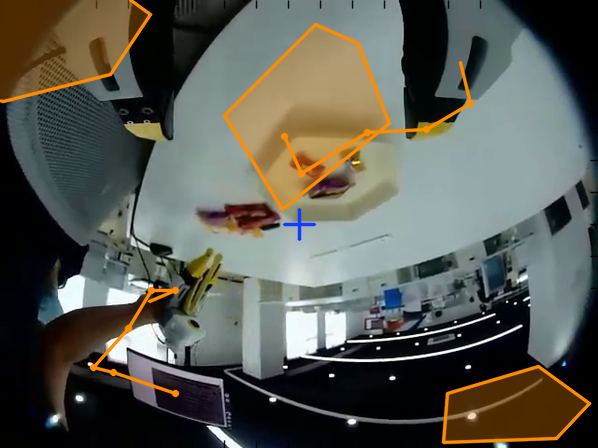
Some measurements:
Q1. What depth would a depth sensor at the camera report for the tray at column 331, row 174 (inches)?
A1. Its depth is about 11.5 in.

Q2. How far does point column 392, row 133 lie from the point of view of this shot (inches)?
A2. Somewhere near 8.5 in.

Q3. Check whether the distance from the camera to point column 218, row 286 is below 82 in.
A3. no

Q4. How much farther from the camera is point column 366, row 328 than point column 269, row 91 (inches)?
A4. Depth difference is 175.7 in.

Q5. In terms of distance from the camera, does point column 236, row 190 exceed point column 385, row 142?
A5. yes

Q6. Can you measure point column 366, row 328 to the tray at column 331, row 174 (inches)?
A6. Looks like 224.2 in.

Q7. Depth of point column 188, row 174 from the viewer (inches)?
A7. I'd say 11.2 in.

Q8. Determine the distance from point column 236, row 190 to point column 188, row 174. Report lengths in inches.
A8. Straight line: 3.6 in.

